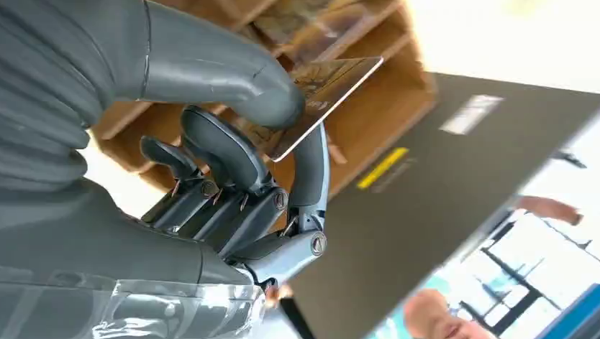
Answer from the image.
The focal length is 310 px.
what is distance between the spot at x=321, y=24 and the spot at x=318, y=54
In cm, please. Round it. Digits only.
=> 2
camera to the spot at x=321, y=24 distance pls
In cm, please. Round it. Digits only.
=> 20
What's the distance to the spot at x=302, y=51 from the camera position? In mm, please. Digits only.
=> 203
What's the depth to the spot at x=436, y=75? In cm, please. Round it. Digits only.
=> 48
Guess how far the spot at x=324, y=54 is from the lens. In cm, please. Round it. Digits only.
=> 20
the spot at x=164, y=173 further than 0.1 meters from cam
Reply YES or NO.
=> YES
